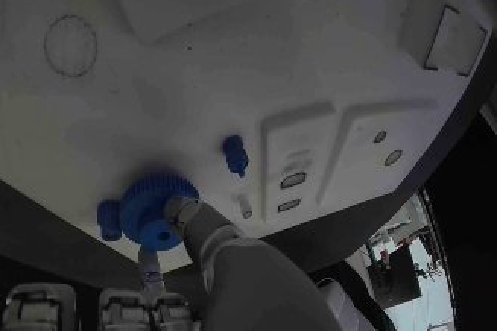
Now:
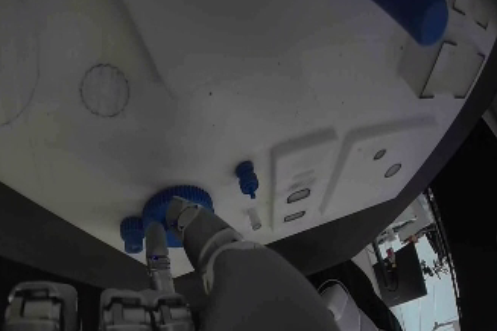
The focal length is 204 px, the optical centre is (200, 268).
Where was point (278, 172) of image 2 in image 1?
[271, 150]
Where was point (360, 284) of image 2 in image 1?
[355, 285]
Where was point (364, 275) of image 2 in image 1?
[358, 276]
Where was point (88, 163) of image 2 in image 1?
[57, 134]
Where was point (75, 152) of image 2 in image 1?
[42, 121]
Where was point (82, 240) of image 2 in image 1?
[58, 228]
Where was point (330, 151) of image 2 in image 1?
[328, 127]
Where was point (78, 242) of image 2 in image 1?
[54, 229]
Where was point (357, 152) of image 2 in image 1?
[357, 131]
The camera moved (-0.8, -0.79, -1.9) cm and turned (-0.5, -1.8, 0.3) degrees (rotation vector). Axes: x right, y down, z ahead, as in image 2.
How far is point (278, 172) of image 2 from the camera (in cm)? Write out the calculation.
Match in image 1: (271, 150)
Lens distortion: too large to triangulate
Depth by eye ≈ 14.3 cm
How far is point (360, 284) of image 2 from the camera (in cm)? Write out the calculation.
Match in image 1: (355, 285)
Lens distortion: too large to triangulate
Depth by eye ≈ 124.0 cm
